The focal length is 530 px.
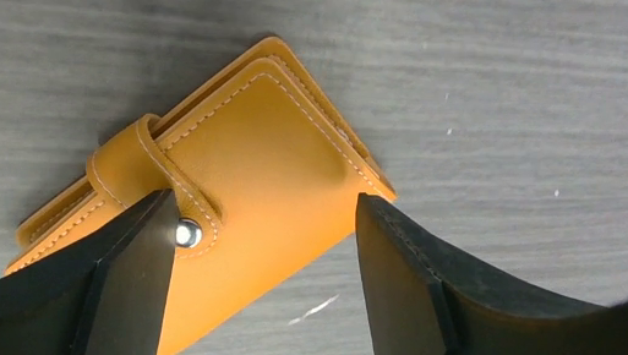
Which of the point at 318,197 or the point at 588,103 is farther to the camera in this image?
the point at 588,103

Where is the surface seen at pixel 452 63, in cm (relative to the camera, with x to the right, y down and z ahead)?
(4.4, -3.7, 17.0)

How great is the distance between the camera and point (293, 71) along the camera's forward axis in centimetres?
14.7

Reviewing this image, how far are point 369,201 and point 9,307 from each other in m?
0.09

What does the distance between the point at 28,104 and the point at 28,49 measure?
16 mm

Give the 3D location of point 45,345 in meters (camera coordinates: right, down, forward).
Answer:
(-0.032, 0.020, 0.063)

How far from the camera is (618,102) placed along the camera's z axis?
0.20 meters

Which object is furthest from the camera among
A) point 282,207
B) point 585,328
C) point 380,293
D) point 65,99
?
point 282,207

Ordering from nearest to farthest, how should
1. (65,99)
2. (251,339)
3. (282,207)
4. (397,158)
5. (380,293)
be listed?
(380,293) < (65,99) < (282,207) < (397,158) < (251,339)

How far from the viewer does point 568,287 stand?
27.4 centimetres

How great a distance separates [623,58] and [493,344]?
0.17m

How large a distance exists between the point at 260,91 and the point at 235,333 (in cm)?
12.2

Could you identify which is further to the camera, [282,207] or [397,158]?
[397,158]

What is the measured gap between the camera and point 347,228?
172 mm

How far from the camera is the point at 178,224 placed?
14.7 cm

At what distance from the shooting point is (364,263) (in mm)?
136

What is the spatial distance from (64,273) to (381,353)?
67 mm

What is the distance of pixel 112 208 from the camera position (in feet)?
0.47

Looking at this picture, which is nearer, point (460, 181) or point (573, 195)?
point (460, 181)

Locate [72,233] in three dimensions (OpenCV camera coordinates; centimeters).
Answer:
(-6.9, 1.6, 14.7)

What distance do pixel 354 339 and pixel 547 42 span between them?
5.91 inches

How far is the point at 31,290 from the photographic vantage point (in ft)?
0.24

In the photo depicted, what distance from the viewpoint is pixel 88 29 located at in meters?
0.13
